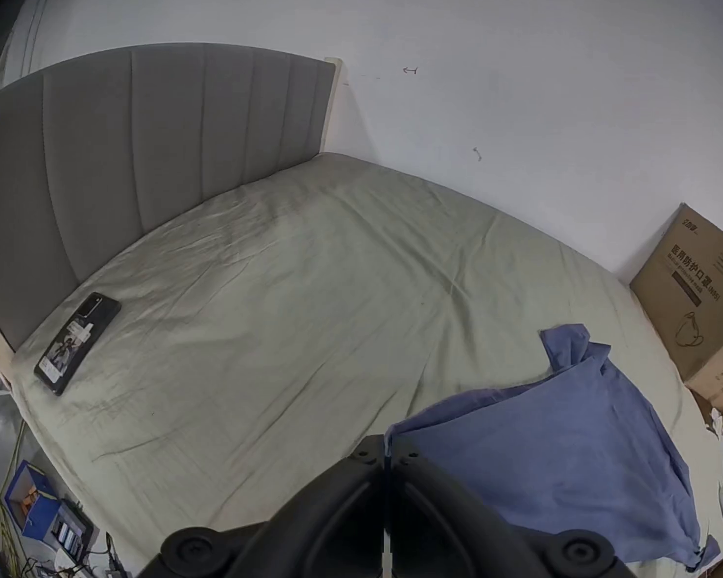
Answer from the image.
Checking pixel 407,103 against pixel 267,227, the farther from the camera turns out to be pixel 407,103.
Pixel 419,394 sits 29.4 cm from the camera.
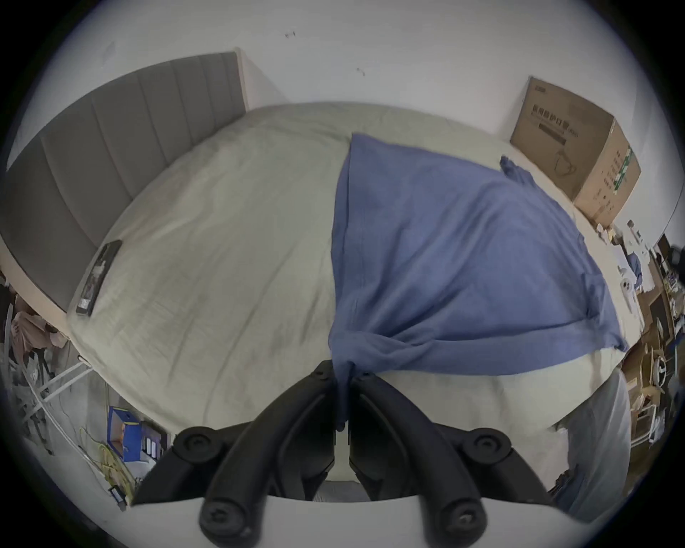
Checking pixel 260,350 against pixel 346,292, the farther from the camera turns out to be pixel 346,292.
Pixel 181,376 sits 12.4 cm from the camera.
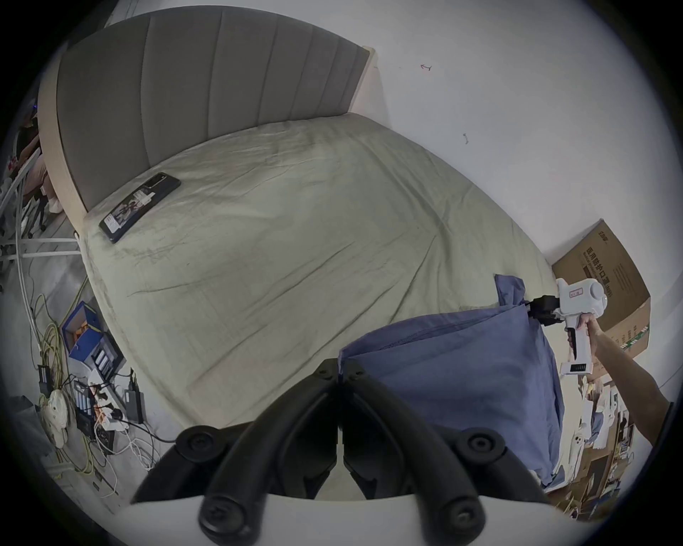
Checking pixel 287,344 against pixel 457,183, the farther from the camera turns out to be pixel 457,183.
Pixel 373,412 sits 6.2 cm from the camera.
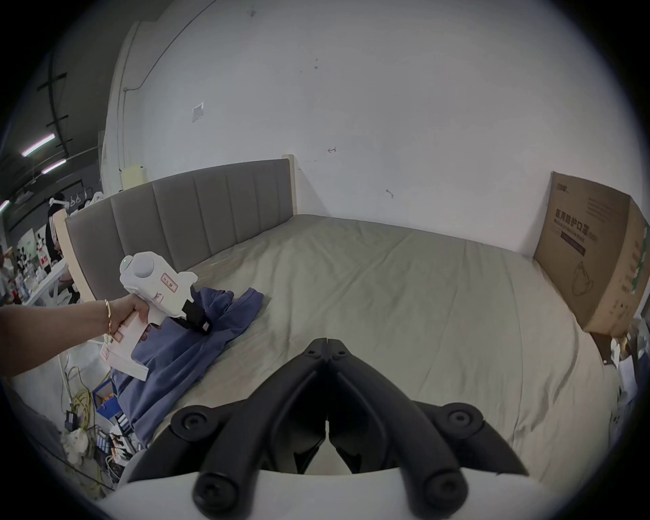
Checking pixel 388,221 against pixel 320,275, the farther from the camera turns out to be pixel 388,221.
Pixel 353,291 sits 48.9 cm from the camera.
